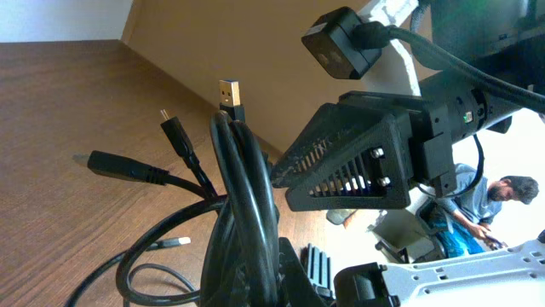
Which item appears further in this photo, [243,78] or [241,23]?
[243,78]

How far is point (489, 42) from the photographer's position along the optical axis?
7.20 inches

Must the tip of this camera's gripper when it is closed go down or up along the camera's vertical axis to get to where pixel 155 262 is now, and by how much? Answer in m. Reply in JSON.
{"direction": "down", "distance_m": 0.118}

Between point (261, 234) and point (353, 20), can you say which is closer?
point (261, 234)

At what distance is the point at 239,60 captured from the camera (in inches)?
32.32

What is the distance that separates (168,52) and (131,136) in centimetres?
41.1

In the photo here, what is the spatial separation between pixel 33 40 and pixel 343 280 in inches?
30.97

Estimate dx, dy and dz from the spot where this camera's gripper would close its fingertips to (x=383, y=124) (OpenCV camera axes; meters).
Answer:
(0.066, -0.051, 0.066)

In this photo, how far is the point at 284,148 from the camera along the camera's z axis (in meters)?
0.901

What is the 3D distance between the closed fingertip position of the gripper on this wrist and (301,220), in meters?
0.595

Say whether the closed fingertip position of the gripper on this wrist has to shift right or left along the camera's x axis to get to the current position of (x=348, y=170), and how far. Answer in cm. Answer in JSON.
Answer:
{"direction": "right", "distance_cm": 4.9}

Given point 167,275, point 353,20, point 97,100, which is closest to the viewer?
point 353,20

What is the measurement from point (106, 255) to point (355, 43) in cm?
38.3

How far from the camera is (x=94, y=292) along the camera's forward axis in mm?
319

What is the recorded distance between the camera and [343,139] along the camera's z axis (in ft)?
0.571

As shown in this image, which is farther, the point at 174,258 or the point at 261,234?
the point at 174,258

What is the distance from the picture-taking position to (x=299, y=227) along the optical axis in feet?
2.131

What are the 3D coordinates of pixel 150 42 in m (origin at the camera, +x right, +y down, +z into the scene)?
(-0.383, -0.348, 0.856)

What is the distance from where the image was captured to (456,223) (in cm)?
216.8

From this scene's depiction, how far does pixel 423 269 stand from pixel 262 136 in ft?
2.063

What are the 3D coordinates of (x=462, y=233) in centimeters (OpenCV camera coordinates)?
(147.6, 61.5, 213.0)

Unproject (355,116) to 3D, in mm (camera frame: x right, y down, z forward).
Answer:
(56, -25, 187)

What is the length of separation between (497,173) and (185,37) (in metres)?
2.378

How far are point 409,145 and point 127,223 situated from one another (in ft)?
1.302

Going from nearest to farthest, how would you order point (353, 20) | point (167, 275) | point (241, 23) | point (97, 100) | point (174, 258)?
point (353, 20) → point (167, 275) → point (174, 258) → point (97, 100) → point (241, 23)

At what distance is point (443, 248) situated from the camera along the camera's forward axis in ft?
6.974

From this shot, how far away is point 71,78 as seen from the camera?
0.587m
